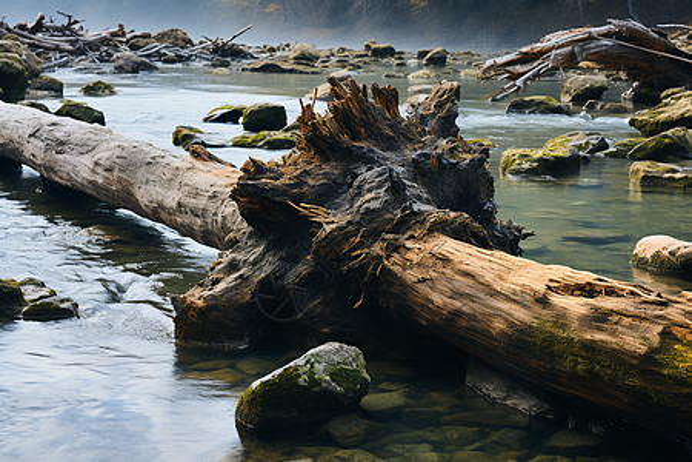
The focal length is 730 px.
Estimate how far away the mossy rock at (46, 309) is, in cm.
426.6
